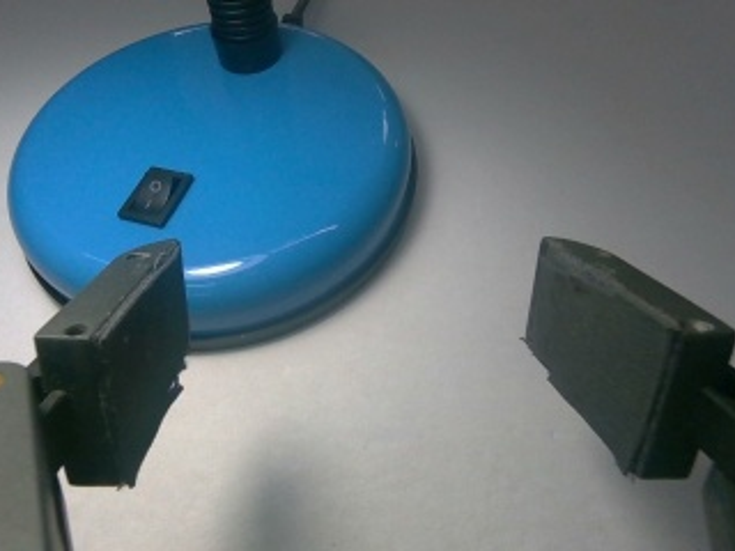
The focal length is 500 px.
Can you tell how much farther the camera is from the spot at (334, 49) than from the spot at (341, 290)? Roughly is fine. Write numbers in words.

three centimetres

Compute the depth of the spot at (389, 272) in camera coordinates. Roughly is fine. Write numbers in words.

sixteen centimetres

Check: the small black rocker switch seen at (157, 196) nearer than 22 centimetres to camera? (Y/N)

Y

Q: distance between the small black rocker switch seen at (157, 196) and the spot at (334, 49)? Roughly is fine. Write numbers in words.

nine centimetres

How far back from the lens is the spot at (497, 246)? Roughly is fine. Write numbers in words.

seventeen centimetres

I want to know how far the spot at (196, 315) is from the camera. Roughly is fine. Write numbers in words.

thirteen centimetres

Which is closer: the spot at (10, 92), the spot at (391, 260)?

the spot at (391, 260)

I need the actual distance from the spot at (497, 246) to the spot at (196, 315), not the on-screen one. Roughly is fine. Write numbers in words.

ten centimetres

